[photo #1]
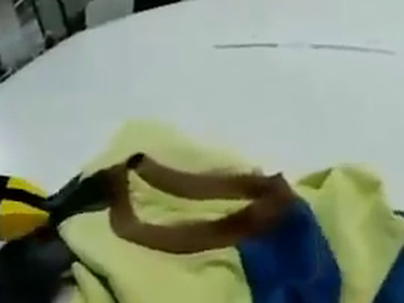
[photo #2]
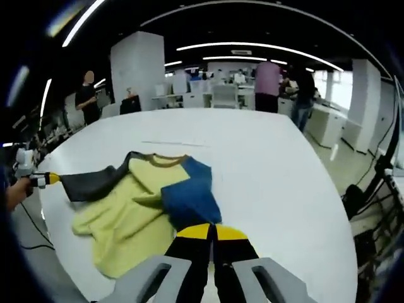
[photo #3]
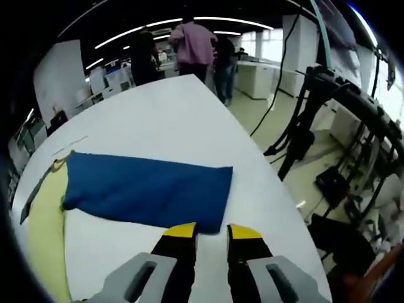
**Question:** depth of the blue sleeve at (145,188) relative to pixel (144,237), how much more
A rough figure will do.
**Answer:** around 4 cm

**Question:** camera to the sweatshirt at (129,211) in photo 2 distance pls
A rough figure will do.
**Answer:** around 24 cm

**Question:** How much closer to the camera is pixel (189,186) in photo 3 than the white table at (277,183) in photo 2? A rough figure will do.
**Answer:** 14 cm

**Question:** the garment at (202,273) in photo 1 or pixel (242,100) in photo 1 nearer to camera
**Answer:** the garment at (202,273) in photo 1

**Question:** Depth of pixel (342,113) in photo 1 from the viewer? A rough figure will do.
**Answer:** around 27 cm

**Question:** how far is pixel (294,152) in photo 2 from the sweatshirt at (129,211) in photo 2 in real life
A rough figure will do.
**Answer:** around 54 cm

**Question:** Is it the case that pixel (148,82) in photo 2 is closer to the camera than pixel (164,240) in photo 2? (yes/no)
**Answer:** no

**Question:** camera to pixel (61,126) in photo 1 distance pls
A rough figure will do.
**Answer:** around 47 cm

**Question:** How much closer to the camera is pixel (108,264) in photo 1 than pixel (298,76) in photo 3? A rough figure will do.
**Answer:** 216 cm

